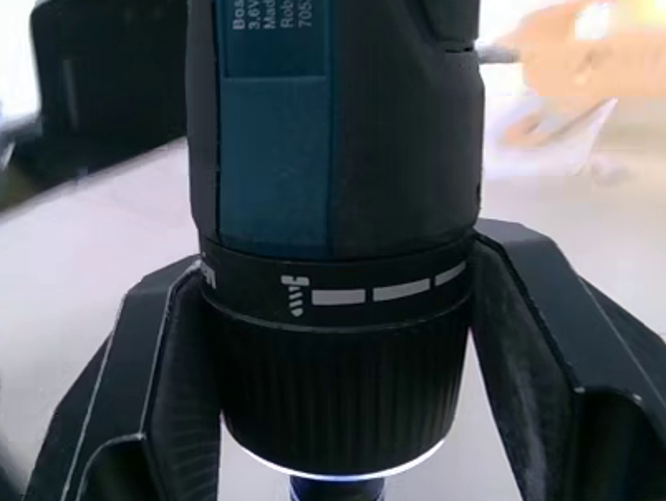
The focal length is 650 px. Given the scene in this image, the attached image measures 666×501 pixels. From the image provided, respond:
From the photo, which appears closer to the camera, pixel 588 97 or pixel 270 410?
pixel 270 410

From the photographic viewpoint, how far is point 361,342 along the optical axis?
0.08m

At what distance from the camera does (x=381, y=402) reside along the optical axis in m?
0.08

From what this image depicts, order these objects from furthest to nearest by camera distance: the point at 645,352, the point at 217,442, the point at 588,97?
the point at 588,97, the point at 217,442, the point at 645,352

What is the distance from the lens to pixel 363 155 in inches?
2.71

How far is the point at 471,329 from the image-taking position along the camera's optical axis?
0.303ft

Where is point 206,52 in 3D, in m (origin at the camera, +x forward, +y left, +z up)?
(0.069, 0.014, 0.021)

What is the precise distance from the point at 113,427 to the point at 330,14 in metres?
0.04

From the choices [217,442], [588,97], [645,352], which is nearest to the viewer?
[645,352]

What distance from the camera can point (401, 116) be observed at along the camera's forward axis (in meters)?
0.07

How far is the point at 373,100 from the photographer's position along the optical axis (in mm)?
67

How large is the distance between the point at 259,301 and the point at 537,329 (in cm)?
3.0

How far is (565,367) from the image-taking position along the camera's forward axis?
6.3 cm

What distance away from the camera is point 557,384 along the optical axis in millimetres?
64

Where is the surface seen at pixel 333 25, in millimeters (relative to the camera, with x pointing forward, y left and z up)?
(65, 0, 23)

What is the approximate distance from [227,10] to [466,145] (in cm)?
3.0

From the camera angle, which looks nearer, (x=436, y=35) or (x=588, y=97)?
(x=436, y=35)

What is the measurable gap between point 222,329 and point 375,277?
2.1 centimetres

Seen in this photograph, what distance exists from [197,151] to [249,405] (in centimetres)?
3.4

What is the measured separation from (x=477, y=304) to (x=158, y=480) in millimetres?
46

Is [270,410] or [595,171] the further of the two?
[595,171]

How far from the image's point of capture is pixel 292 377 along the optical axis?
7.9cm

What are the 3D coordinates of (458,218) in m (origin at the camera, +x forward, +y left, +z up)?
(0.077, -0.014, 0.004)
